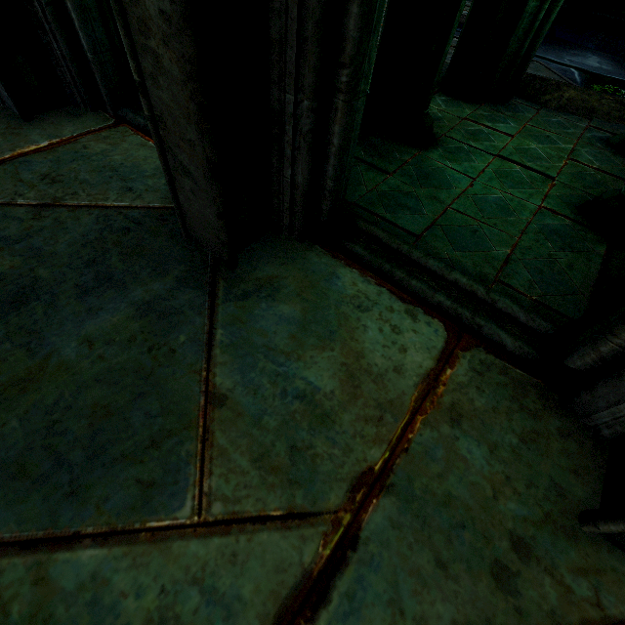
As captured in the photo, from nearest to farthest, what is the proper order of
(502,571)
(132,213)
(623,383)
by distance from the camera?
(502,571)
(623,383)
(132,213)

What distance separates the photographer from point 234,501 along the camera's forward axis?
157 centimetres

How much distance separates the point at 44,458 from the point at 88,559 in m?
0.55

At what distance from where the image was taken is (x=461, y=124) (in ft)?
16.0

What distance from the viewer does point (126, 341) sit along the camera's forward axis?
2018 mm

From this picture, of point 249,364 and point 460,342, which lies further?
point 460,342

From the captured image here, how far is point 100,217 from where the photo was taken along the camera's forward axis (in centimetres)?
266

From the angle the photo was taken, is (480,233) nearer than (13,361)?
No

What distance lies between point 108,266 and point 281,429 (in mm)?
1796

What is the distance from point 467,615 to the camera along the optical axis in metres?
1.40

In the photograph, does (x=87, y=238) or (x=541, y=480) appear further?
(x=87, y=238)

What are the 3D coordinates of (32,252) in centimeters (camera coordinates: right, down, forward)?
(-212, -46, 237)

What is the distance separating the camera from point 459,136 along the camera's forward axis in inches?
182

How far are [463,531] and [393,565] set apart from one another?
41 cm

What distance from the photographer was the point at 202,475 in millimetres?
1619

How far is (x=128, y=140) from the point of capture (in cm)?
342

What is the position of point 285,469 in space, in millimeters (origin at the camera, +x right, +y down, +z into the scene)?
(-144, 840, 1674)

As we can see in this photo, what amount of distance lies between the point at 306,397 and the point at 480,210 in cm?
308

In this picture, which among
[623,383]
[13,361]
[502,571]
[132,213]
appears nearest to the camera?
[502,571]

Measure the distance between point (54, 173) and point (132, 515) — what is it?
313 centimetres

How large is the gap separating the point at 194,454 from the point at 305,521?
666 mm

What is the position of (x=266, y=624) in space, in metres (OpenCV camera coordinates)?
(-0.20, 1.32, 1.32)

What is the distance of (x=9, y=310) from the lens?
207 cm
